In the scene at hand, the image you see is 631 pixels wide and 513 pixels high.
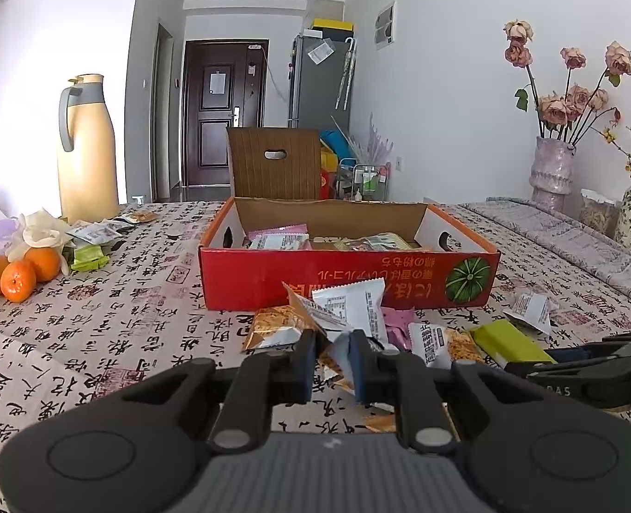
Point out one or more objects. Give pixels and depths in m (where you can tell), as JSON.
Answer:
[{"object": "box", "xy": [337, 278]}, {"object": "white packet", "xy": [351, 306], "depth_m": 0.283}]

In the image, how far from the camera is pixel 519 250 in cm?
59.0

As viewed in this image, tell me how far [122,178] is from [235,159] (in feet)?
6.026

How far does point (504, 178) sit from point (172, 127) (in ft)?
13.429

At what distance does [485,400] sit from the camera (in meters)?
0.068

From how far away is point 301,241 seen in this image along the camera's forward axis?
38.9 centimetres

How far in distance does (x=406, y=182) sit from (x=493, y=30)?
1105 mm

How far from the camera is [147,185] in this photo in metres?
3.204

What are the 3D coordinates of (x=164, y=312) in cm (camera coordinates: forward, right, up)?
(34.2, -16.2, -6.0)

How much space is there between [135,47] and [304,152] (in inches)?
87.21

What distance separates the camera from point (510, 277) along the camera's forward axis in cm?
46.9

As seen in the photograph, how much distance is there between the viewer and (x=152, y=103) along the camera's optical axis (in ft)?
10.227

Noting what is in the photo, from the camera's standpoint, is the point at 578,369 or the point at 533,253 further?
the point at 533,253

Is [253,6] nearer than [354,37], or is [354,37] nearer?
[354,37]

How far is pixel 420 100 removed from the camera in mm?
1786

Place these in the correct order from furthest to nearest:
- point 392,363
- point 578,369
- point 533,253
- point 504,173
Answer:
1. point 504,173
2. point 533,253
3. point 578,369
4. point 392,363

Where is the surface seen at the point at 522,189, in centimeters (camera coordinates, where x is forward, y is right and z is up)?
(106.9, 74.4, 24.1)

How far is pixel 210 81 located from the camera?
4.289m
